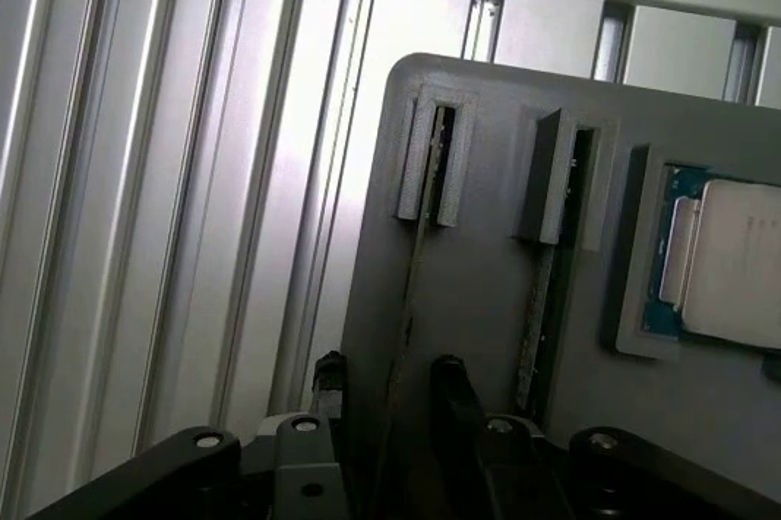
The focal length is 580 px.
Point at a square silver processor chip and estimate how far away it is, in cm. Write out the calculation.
Pixel: (746, 295)
Opposite edges: (744, 342), (764, 185)
Apparent size = sqrt((764 - 744)^2 + (342 - 185)^2) = 158 px
Physical size: about 4.2 cm
Distance from the camera = focal length * physical size / apparent size = 580 * 4.2 / 158 = 15.4 cm
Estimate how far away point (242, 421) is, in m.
0.177
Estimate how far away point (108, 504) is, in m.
0.079
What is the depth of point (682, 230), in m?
0.153
